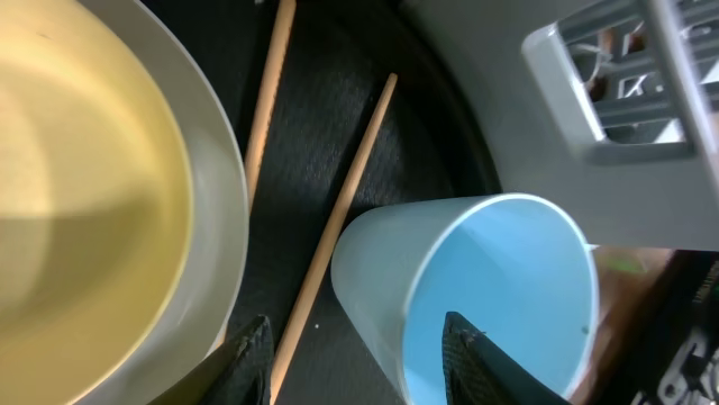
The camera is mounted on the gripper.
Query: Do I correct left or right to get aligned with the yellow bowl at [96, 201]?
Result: left
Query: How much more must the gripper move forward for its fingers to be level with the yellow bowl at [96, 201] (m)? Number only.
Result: 0.048
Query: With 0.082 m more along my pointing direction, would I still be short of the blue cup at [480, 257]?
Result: no
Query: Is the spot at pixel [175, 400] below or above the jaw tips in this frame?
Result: below
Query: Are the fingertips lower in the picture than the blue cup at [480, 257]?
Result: yes
